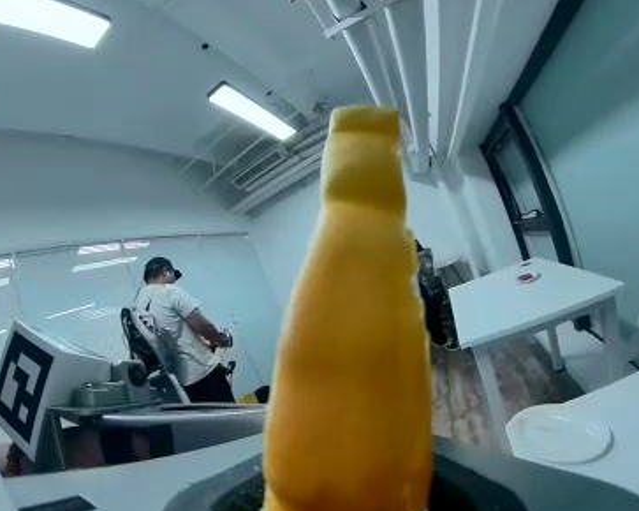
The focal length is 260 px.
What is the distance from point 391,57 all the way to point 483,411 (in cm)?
318.6

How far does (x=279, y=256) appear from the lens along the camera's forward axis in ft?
14.978

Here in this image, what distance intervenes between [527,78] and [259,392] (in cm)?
366.1

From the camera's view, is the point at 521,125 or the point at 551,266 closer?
the point at 551,266

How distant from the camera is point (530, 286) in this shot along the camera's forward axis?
0.960 meters

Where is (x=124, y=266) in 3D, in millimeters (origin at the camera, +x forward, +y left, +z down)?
(2565, 2081, 57)

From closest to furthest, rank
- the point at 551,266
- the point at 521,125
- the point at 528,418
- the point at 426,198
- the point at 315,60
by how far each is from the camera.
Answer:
the point at 528,418 < the point at 551,266 < the point at 521,125 < the point at 315,60 < the point at 426,198

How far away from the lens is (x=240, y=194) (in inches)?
186.78

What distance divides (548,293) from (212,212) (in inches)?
162.78

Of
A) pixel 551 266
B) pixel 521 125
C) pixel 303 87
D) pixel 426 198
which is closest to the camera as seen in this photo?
pixel 551 266

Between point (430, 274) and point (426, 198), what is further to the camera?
point (426, 198)

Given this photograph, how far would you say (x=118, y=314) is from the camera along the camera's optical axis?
232.2cm

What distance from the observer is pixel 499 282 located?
1.218 meters

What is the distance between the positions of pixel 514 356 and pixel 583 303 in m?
1.380

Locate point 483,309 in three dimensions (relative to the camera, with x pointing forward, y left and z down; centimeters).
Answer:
(97.9, -68.7, 21.0)

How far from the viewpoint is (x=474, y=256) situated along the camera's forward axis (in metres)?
3.049

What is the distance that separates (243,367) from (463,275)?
10.599 ft

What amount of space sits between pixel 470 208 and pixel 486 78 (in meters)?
1.980

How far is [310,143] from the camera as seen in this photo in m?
3.791

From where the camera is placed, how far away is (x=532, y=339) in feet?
5.729

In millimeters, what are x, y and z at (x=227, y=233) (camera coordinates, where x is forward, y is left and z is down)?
(4160, 1430, -362)

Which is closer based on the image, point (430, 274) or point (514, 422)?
point (514, 422)

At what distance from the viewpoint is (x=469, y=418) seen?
1269 millimetres
